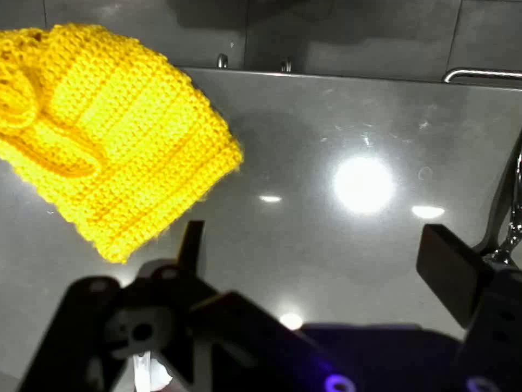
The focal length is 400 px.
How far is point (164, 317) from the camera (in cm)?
11.2
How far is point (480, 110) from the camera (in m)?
0.346
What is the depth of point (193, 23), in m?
1.190
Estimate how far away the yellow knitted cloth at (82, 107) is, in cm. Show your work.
Physical span ≈ 15.9 cm
Endpoints: (24, 180), (136, 40)
Span in pixels = √((136 - 24)² + (180 - 40)²) = 179 px
Depth = focal length × physical span / span in pixels = 400 × 15.9 / 179 = 35.5 cm
